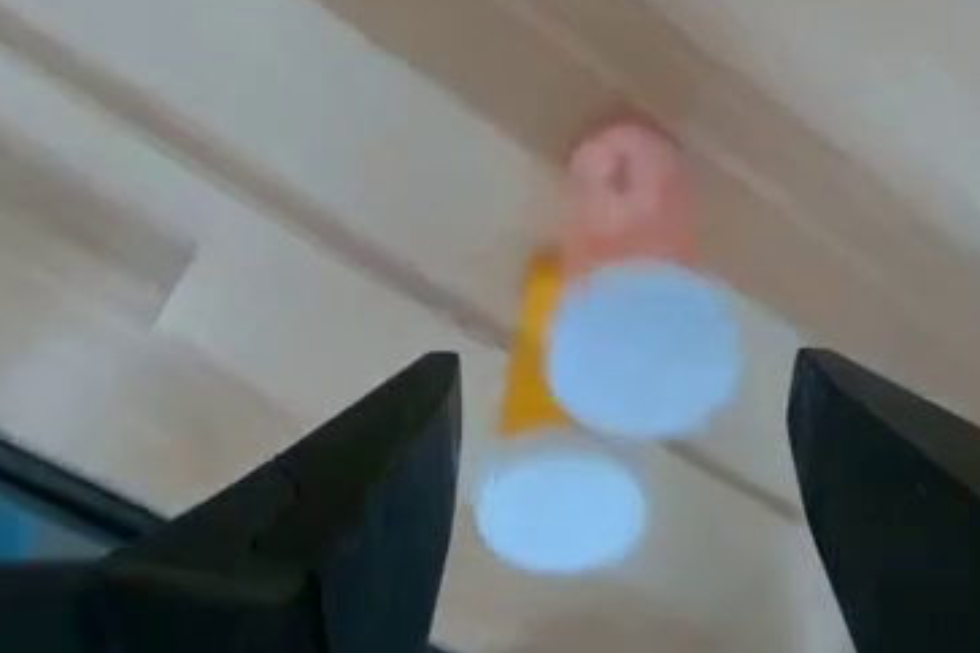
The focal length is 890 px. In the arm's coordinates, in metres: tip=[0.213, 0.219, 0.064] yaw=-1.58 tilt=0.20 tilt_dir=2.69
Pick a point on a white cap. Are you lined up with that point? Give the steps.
White cap: at (641, 330)
Going straight down, the gripper lands at: (634, 272)
Offset right in the image ≈ 0.002 m
Offset up in the image ≈ -0.010 m
Image right, in the arm's axes = (cos(yaw), sin(yaw)) = (cos(-1.58), sin(-1.58)) = (-0.009, -1.000)
Image up, in the arm's axes = (-sin(yaw), cos(yaw)) = (1.000, -0.009)
Move = offset right × image right + offset up × image up = 0.002 × (-0.009, -1.000) + (-0.010) × (1.000, -0.009) = (-0.010, -0.002) m
Goal = tip + move = (0.213, 0.219) + (-0.010, -0.002) = (0.203, 0.217) m
Length of the move = √((-0.010)² + (-0.002)²) = 0.010 m
Lined up (within 0.02 m)? 0.010 < 0.02, so yes
